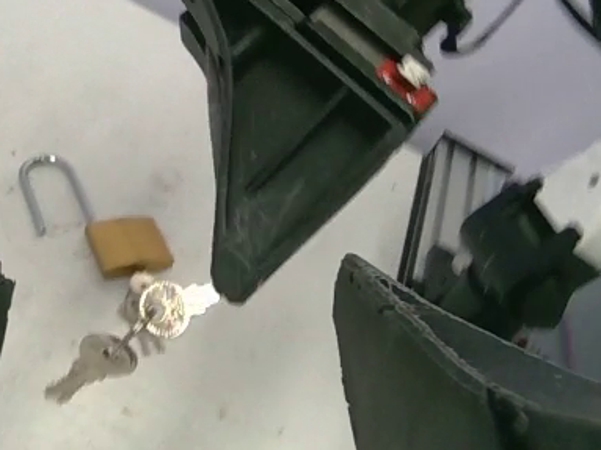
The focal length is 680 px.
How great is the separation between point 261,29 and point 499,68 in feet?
1.972

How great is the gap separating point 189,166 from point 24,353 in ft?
0.812

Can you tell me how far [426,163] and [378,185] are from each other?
0.115m

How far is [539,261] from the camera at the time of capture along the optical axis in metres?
0.494

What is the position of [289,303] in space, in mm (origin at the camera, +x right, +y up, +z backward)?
(-11, -62, -554)

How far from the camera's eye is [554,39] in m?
0.748

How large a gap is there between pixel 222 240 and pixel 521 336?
39.6 cm

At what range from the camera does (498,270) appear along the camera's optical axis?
20.23 inches

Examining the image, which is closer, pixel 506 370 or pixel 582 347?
pixel 506 370

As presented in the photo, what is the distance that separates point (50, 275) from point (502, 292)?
0.321 m

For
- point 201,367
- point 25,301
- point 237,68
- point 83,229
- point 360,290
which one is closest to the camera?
point 360,290

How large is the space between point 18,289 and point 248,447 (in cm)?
18.8

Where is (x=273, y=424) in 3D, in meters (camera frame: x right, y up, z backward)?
(-0.020, -0.135, -0.473)

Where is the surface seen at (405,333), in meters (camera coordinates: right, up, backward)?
(0.014, -0.015, -0.102)

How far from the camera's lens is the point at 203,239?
559 mm

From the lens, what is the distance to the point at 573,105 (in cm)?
78.6

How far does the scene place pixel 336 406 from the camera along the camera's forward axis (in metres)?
0.507

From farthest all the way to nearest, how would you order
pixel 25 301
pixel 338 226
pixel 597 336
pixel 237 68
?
pixel 597 336 > pixel 338 226 > pixel 25 301 > pixel 237 68

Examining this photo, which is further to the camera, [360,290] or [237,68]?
[237,68]

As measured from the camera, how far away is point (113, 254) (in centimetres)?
48.6

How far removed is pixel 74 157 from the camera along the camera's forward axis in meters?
0.554

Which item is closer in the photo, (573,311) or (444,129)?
(573,311)

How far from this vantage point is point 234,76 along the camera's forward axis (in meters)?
0.235
